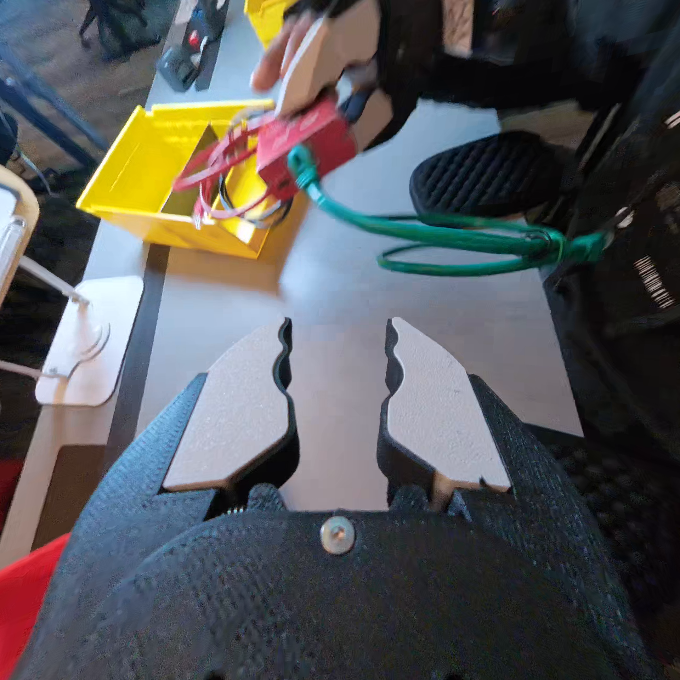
**Would you say the surface at <667, 317> is behind the surface at <32, 539>, depth-wise, from the camera's view?**
no

**How far back from the lens is the surface at <285, 314>? Answer in a sentence.**
The distance between the lens and the surface at <285, 314> is 0.415 m.

**Is the surface at <543, 360> more distant from the camera than 0.1 m?**
yes

**Which is closer to where the photo was taken from, the surface at <35, 454> or the surface at <70, 5>? Answer in a sentence.**
When the surface at <35, 454> and the surface at <70, 5> are compared by distance to the camera, the closer is the surface at <35, 454>.

**Camera-to-surface at <309, 12> range? Answer in a sentence.**
The distance between the camera and the surface at <309, 12> comes out to 0.173 m.

